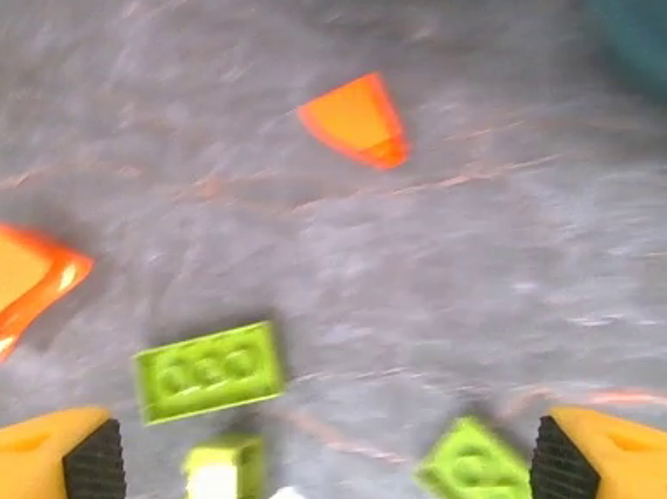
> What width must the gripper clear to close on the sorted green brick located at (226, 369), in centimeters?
Approximately 3.1 centimeters.
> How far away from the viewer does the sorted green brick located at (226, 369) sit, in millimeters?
That's 295 millimeters.
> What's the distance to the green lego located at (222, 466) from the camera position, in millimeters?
Approximately 267 millimeters.
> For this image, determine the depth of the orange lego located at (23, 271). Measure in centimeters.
Looks like 30.4 centimeters.
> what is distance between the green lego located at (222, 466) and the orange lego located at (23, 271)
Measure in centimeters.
Close to 12.5 centimeters.
